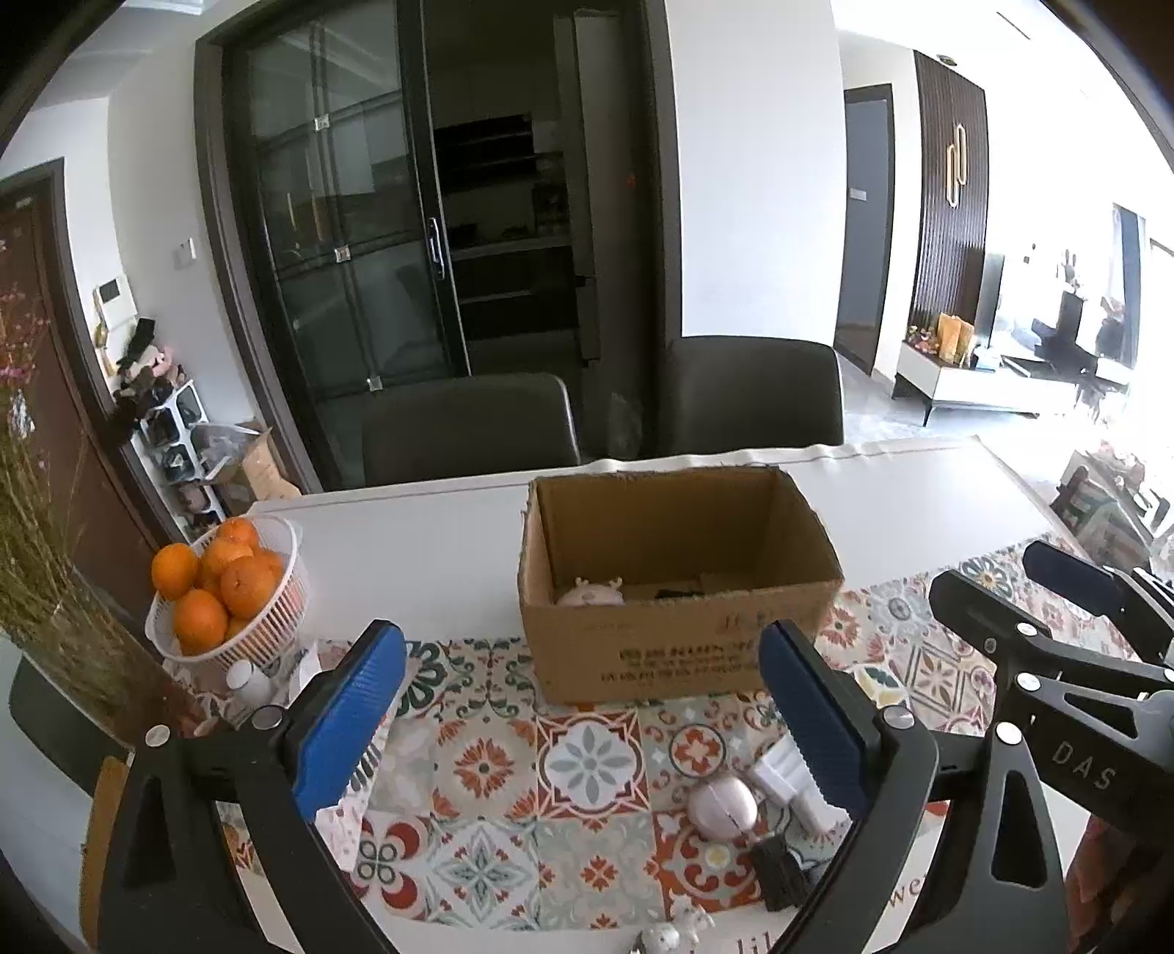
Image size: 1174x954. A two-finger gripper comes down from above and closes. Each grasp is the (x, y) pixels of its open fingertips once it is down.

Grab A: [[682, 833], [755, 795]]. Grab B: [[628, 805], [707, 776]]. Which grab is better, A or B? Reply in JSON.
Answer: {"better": "A", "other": "finger_hits_object"}

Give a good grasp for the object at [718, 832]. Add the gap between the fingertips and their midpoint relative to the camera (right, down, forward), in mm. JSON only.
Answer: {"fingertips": [[679, 829], [756, 796]], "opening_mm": 68, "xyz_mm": [109, 249, 283]}

